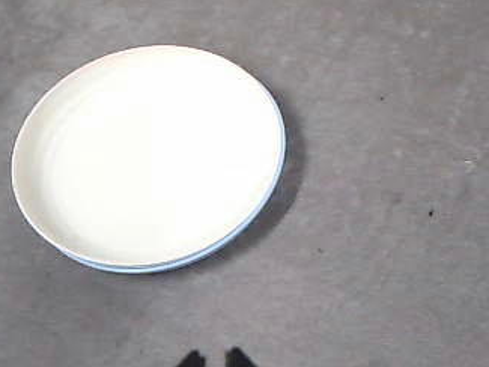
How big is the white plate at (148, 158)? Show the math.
Physical size ≈ 19.4 cm
Edges: (59, 247), (238, 68)
Size in the image = √((238 - 59)² + (247 - 68)²) = 253 px
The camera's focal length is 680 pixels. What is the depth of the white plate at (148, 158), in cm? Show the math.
Distance from the camera = focal length × physical size / size in the image = 680 × 19.4 / 253 = 52.1 cm
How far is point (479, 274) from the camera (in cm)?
43.0
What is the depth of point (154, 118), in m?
0.55
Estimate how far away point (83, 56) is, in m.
0.62
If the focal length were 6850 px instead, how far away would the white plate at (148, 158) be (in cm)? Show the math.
Distance from the camera = focal length × physical size / size in the image = 6850 × 19.4 / 253 = 525.3 cm
